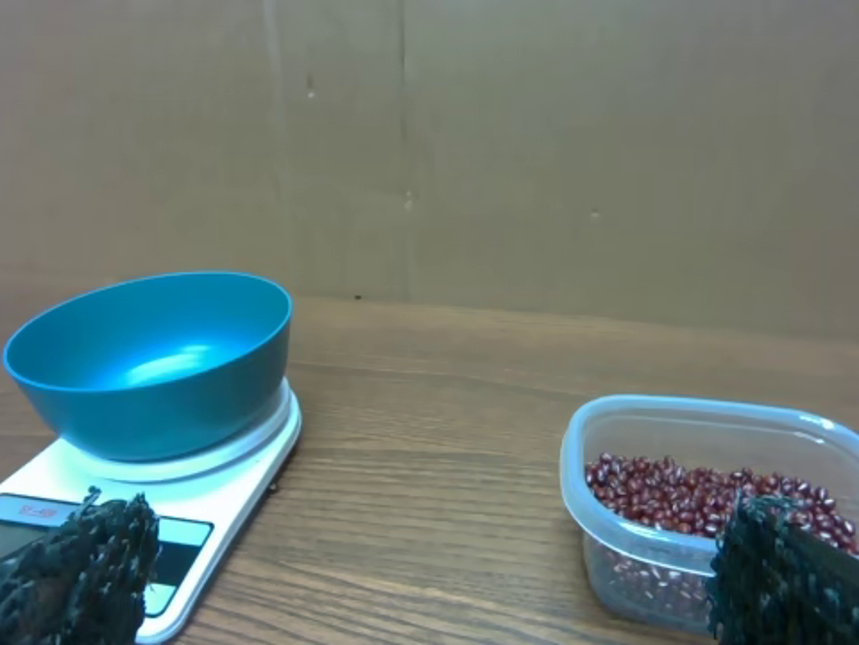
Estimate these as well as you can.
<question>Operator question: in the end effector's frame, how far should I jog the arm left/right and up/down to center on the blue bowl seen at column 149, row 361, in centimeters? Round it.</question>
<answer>22 cm left, 14 cm down</answer>
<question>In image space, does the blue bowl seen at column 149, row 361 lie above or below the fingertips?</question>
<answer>above</answer>
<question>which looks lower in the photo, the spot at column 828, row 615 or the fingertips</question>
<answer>the spot at column 828, row 615</answer>
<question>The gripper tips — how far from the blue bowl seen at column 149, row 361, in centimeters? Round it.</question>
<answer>40 cm</answer>
